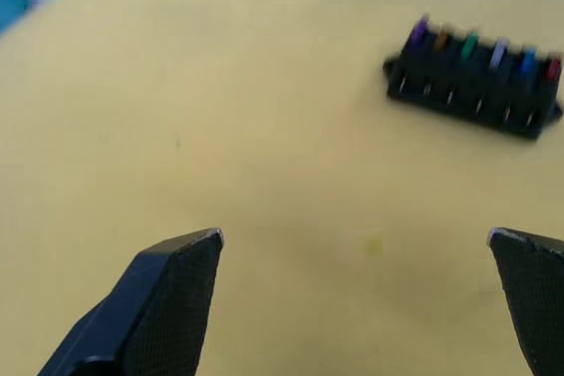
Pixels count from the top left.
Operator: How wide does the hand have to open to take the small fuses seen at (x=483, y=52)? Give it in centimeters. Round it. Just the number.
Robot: 4
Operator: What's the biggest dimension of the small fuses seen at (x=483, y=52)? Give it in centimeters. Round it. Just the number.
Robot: 10
